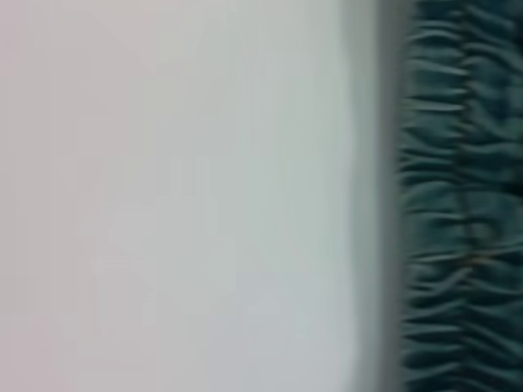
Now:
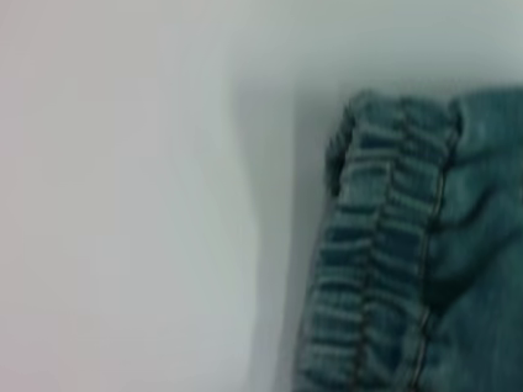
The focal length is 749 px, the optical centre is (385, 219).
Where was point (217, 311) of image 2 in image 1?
[308, 49]
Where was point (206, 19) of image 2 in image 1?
out of view
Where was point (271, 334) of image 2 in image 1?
[360, 79]
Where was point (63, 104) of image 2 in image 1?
out of view
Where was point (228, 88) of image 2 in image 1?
out of view
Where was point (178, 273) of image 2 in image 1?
[269, 5]
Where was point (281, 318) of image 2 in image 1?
[369, 64]
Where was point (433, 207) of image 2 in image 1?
out of view
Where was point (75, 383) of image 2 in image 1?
[178, 101]
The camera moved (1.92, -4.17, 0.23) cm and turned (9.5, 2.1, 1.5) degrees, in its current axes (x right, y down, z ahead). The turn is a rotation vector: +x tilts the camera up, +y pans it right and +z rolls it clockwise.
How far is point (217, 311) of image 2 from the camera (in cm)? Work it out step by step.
Match in image 1: (308, 49)
Lens distortion: small
With the camera's turn undone = (308, 49) rotated by (-9.5, -2.1, -1.5) degrees = (279, 178)
Disparity in y = 178 − 311 = -133 px
Pixels from centre = 178 − 219 = -41 px
Depth = (focal length × move down − pixels from centre × move ahead) / disparity = (749 × (-4.17) − (-41) × 0.23) / (-133) = (-3123.33 − (-9.43)) / (-133) = -3113.9 / (-133) = 23.4 cm
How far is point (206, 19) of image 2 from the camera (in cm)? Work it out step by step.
Match in image 1: out of view, so can't triangulate
Depth ≈ 26.4 cm
